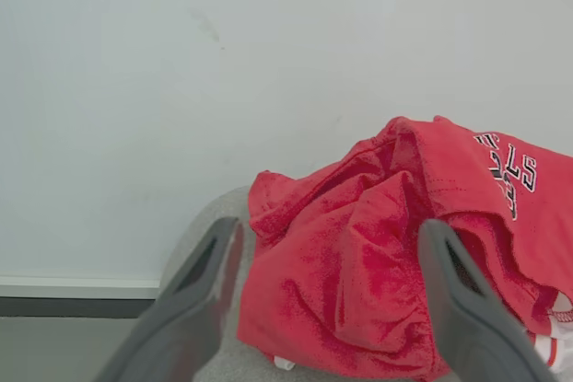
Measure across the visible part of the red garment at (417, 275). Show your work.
Real size ~ 12.6 cm
Opposite edges: (410, 376), (430, 121)
Size in the image = sqrt((430 - 410)**2 + (376 - 121)**2) = 256 px
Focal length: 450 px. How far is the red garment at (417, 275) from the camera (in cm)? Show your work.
Depth = focal length * real size / size in the image = 450 * 12.6 / 256 = 22.1 cm
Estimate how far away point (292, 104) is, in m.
0.511
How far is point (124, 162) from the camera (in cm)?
51.4
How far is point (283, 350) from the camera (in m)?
0.228
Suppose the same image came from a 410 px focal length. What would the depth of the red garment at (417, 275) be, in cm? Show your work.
Depth = focal length * real size / size in the image = 410 * 12.6 / 256 = 20.2 cm
